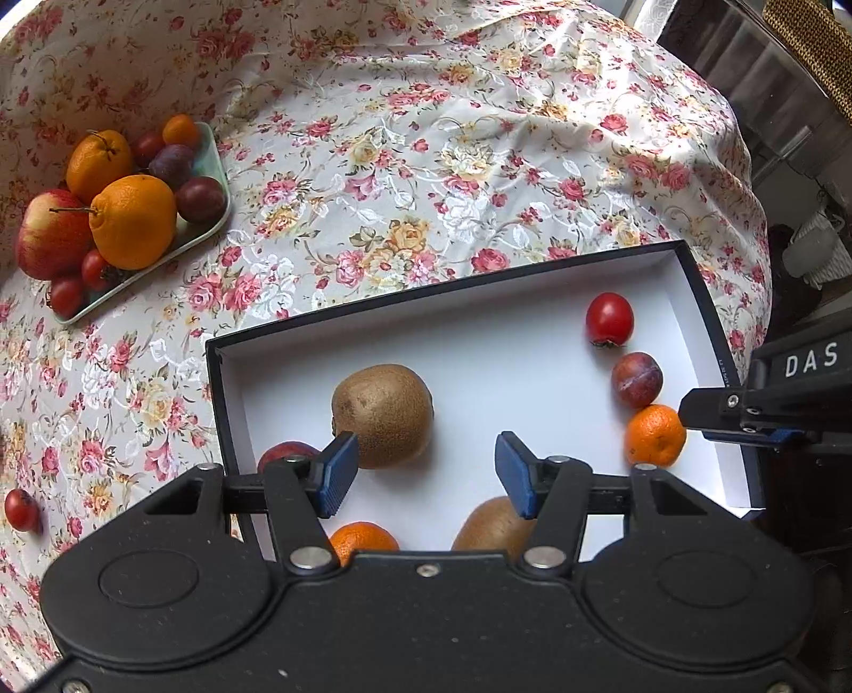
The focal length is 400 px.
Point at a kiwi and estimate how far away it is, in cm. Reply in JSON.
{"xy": [382, 415], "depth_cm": 18.5}
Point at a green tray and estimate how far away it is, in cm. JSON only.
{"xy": [186, 233], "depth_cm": 25.1}
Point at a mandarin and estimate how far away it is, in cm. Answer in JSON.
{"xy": [655, 435], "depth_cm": 21.0}
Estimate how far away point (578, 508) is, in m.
0.075
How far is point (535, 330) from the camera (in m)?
0.252
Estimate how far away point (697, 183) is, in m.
0.263
